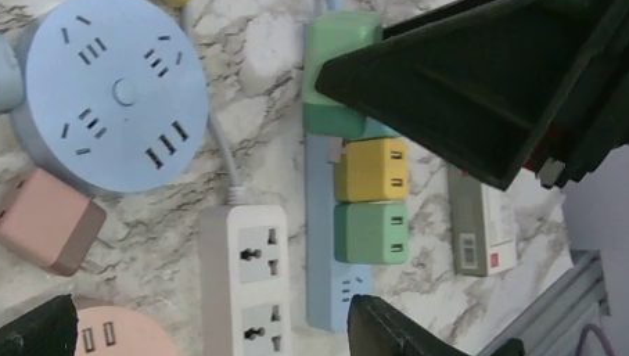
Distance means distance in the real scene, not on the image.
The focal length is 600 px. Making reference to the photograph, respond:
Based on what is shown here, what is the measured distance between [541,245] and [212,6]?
483mm

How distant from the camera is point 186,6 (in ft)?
1.244

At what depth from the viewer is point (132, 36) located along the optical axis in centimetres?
32.3

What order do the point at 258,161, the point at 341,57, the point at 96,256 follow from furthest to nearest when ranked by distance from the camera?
the point at 258,161, the point at 96,256, the point at 341,57

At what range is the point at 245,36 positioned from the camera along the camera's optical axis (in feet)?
1.373

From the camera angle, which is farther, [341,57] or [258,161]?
[258,161]

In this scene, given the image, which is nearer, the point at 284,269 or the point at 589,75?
the point at 589,75

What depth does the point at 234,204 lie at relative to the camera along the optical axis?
0.382 m

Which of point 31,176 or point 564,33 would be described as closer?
point 564,33

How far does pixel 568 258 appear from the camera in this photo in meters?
0.755

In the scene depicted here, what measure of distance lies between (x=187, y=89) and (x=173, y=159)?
0.139 ft

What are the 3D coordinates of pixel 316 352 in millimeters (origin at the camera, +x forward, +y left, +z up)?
(448, -1, -132)

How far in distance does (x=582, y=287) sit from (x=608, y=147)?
626mm

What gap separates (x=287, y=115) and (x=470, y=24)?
23.8cm

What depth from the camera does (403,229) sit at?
16.06 inches

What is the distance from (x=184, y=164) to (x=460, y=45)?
17.8 cm

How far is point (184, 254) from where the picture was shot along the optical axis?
370 mm

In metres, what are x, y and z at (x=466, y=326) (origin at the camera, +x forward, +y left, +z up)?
(0.593, -0.146, -0.145)

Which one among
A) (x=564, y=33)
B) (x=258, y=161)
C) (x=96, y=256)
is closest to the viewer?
(x=564, y=33)

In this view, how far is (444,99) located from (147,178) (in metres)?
0.170

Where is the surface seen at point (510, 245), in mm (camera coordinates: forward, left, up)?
(590, -183, -65)

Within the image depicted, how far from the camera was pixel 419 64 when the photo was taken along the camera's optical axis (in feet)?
0.741

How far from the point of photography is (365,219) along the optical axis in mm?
408
